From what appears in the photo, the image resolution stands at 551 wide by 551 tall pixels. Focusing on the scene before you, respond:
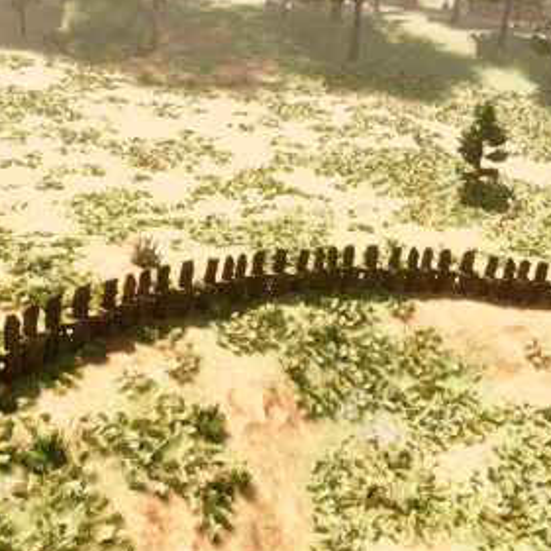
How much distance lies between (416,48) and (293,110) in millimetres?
15238

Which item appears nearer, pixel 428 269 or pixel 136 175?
pixel 428 269

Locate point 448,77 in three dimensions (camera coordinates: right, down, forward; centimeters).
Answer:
(1073, -1231, 3670)

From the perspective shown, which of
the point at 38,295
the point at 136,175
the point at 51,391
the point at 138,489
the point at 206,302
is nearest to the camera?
the point at 138,489

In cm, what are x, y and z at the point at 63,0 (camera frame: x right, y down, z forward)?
(-1376, -1799, 3964)

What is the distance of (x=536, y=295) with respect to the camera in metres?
16.1

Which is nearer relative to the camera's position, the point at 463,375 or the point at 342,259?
the point at 463,375

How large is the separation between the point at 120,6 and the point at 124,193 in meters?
23.4

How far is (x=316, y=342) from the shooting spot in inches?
585

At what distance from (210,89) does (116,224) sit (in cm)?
1828

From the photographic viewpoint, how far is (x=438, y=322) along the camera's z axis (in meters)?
15.8

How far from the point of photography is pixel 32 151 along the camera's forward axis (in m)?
23.4

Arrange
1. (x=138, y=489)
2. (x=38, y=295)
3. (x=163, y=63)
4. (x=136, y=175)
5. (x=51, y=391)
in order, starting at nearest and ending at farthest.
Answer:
(x=138, y=489)
(x=51, y=391)
(x=38, y=295)
(x=136, y=175)
(x=163, y=63)

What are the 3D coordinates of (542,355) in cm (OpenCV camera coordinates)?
(649, 186, 1526)

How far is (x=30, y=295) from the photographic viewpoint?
1293 cm

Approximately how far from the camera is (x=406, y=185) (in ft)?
75.9

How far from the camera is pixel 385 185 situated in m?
23.1

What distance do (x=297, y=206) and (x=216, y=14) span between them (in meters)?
28.0

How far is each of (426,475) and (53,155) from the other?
17.4m

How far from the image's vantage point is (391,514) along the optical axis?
12.1 meters

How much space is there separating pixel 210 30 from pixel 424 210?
26.8 m

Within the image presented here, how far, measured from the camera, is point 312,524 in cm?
1173

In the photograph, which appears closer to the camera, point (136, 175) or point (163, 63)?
point (136, 175)
